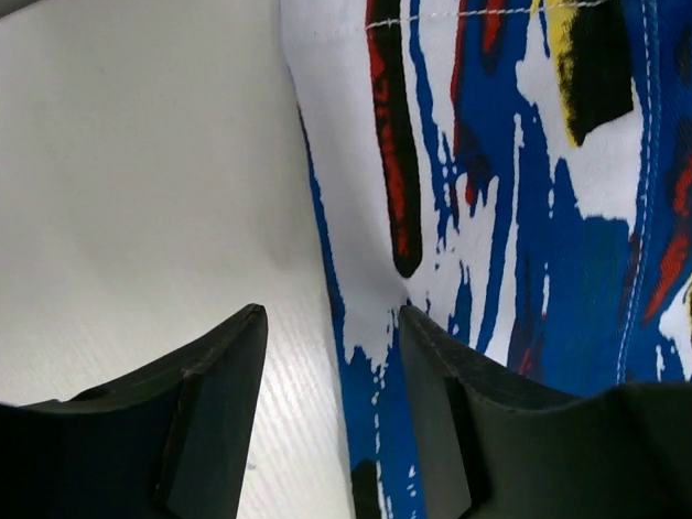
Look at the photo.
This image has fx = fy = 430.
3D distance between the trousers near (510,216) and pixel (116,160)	140 mm
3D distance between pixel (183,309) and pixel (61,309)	50 mm
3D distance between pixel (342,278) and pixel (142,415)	105 mm
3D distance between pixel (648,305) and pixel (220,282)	162 mm
